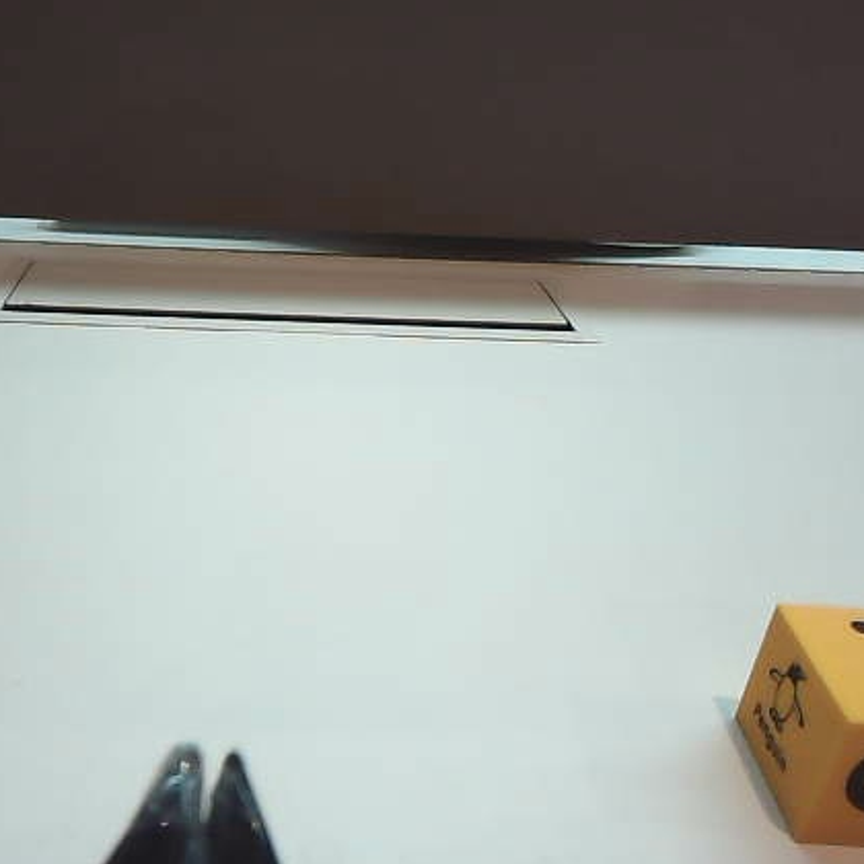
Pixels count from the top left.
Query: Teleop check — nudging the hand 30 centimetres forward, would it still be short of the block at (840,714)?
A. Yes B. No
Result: B.
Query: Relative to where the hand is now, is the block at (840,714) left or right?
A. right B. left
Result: A.
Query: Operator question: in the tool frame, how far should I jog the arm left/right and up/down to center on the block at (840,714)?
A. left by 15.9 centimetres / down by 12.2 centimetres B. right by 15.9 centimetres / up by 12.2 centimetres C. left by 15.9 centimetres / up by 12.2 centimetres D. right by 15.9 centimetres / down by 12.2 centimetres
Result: D.
